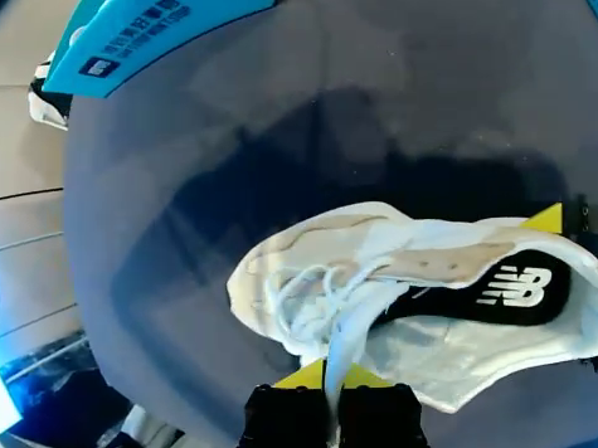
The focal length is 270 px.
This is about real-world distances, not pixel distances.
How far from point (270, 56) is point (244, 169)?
0.122 m

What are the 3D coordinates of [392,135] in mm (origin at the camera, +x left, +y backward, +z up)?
(-74, -201, 75)

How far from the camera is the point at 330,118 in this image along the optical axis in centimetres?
21.9

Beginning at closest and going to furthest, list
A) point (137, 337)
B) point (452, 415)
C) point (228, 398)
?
point (452, 415) < point (228, 398) < point (137, 337)

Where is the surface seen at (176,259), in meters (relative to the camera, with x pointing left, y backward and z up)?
(0.151, -0.302, -0.040)

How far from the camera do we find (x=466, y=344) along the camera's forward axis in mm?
139

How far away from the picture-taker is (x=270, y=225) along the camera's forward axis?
0.249 metres

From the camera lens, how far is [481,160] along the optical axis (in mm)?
175

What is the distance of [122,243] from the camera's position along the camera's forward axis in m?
0.349

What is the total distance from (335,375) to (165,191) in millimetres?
291

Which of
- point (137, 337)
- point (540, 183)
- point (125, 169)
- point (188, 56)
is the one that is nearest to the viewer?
point (540, 183)

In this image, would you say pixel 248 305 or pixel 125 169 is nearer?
pixel 248 305

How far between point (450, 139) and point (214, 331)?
12.55 inches

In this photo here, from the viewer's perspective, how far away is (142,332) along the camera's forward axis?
1.178 ft

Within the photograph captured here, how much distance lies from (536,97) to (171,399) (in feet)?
2.144

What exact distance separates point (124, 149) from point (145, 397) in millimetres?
477

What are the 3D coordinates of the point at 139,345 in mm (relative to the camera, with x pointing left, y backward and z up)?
(291, -372, -198)

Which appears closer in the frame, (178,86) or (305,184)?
(305,184)

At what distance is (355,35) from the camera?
7.93 inches

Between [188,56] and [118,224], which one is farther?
[118,224]

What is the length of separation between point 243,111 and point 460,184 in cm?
21.1

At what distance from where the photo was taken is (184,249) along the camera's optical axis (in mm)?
294

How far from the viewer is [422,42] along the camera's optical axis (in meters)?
0.180
